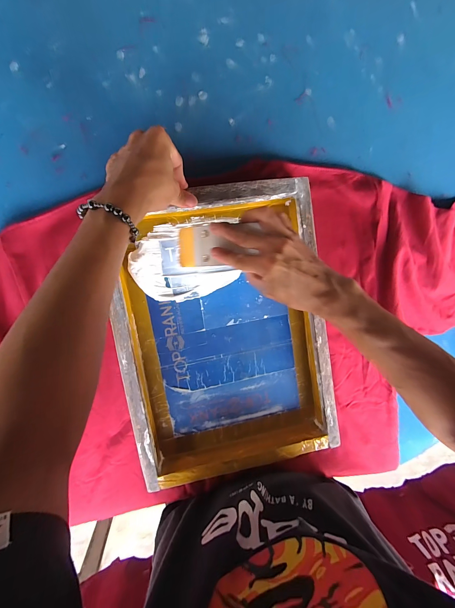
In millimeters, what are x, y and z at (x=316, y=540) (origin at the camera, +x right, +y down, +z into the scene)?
(86, 226, 251)

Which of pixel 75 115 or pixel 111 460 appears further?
pixel 111 460

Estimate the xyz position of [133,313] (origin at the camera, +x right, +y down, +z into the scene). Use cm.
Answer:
(-13.7, 1.4, 38.0)

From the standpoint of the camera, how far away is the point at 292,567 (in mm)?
237

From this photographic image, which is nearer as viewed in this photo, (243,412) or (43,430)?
(43,430)

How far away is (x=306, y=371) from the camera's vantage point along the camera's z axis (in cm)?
42.7

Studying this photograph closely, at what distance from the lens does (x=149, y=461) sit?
14.29 inches

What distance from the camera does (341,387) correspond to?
43.9cm

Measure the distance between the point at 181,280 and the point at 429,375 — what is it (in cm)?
31.9

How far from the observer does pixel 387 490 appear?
1.059 metres

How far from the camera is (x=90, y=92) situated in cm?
34.8

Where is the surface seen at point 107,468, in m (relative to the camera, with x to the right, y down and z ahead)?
(-0.177, 0.242, 0.387)

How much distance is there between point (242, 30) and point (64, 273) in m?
0.421

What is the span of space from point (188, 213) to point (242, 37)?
256 mm

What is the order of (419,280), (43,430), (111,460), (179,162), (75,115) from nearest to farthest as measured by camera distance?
(43,430), (179,162), (75,115), (111,460), (419,280)

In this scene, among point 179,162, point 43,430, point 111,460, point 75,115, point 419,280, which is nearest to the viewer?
point 43,430

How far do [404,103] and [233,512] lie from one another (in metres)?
0.624

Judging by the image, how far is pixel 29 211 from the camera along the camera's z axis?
1.149 feet

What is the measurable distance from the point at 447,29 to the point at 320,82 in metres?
0.228

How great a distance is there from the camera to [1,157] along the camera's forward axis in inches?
13.14

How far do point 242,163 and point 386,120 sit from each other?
0.243 metres

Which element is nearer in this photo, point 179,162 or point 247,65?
point 179,162

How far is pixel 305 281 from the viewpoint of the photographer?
0.918 feet
